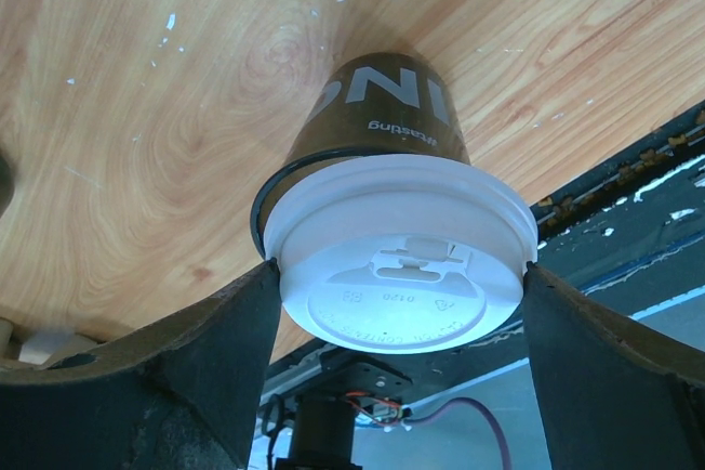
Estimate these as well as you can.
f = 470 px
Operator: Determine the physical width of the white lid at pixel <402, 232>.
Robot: 8.1cm wide.
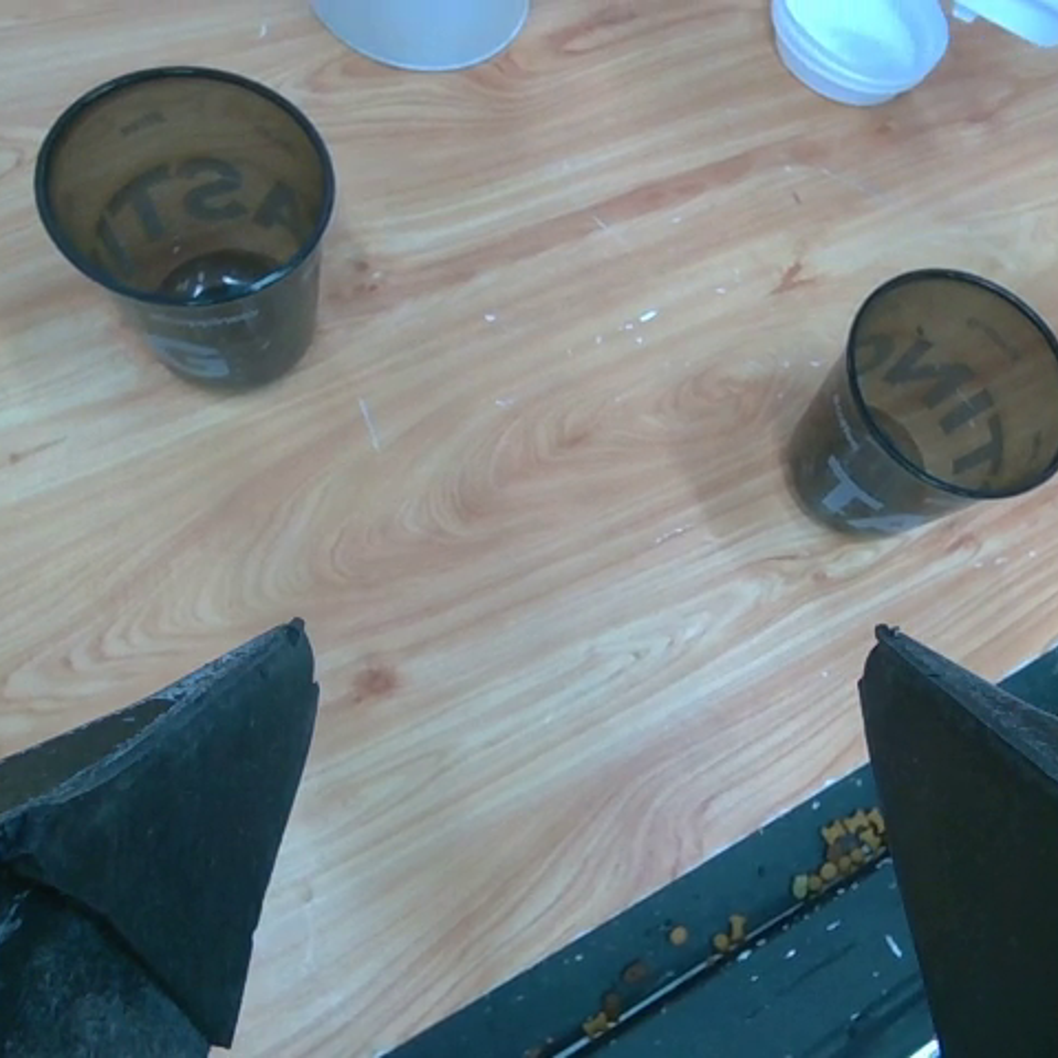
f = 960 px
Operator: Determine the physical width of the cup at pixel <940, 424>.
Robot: 8.5cm wide.
